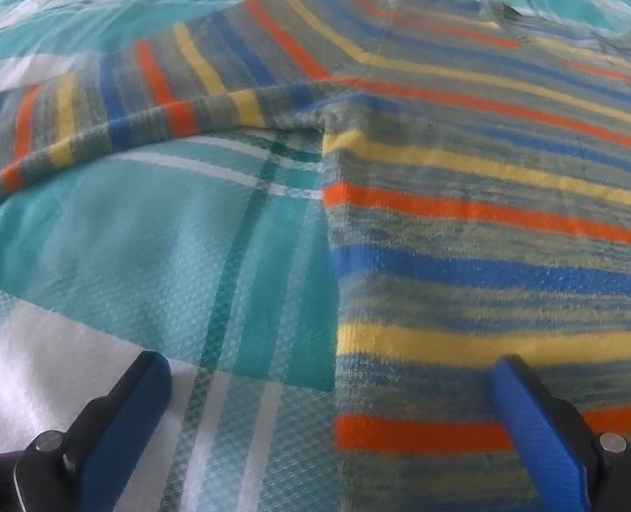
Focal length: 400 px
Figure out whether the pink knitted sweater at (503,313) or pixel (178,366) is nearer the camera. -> not visible
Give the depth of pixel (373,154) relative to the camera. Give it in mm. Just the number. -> 145
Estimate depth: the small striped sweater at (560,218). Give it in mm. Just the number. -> 132
